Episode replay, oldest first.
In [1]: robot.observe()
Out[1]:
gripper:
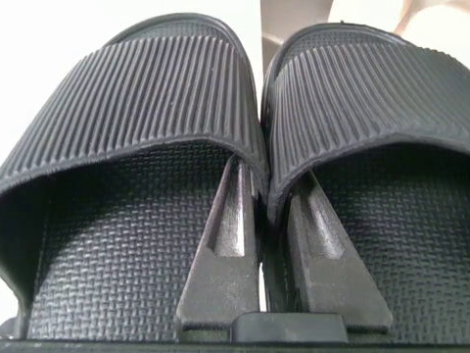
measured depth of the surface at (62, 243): 11 cm
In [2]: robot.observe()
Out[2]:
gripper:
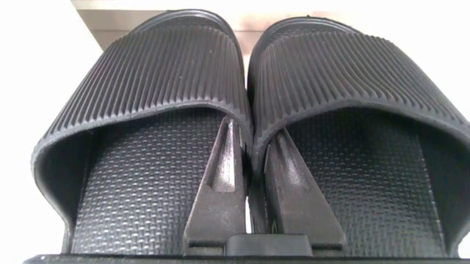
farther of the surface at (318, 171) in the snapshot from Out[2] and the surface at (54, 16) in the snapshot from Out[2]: the surface at (54, 16) in the snapshot from Out[2]
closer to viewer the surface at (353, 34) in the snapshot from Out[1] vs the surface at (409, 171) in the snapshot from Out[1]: the surface at (409, 171) in the snapshot from Out[1]
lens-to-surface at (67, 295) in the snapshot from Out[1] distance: 10 cm
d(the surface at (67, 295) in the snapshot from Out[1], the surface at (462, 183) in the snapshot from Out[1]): 14 cm
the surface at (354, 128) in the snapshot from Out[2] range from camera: 12 cm
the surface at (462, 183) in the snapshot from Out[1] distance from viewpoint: 11 cm
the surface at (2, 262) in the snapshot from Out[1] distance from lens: 9 cm
